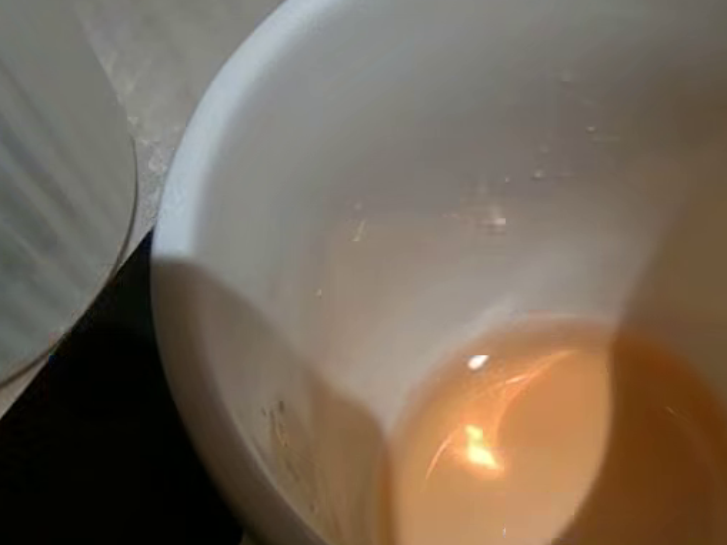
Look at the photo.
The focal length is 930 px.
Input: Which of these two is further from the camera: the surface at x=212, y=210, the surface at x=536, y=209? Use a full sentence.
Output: Between the surface at x=536, y=209 and the surface at x=212, y=210, the one that lies farther from the camera is the surface at x=536, y=209.
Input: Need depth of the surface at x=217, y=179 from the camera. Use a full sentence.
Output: Relative to the camera, the surface at x=217, y=179 sits at a depth of 95mm.
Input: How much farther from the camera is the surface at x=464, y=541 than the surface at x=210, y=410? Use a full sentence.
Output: The offset in depth of the surface at x=464, y=541 relative to the surface at x=210, y=410 is 82mm.
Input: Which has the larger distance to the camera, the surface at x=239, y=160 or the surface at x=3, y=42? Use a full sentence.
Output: From the camera's viewpoint, the farther of the surface at x=239, y=160 and the surface at x=3, y=42 is the surface at x=3, y=42.
